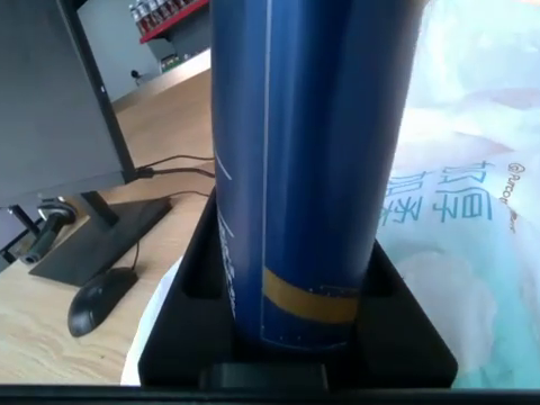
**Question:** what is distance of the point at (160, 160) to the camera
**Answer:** Roughly 25.4 in from the viewpoint.

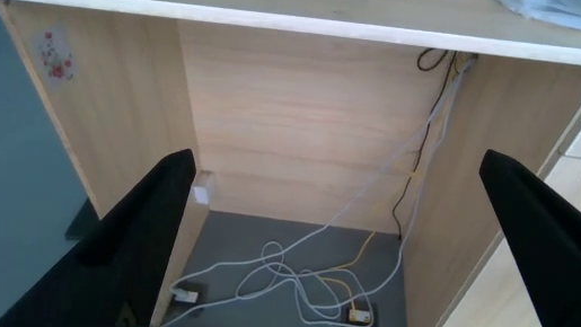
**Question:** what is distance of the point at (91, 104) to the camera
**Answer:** Roughly 25.6 in from the viewpoint.

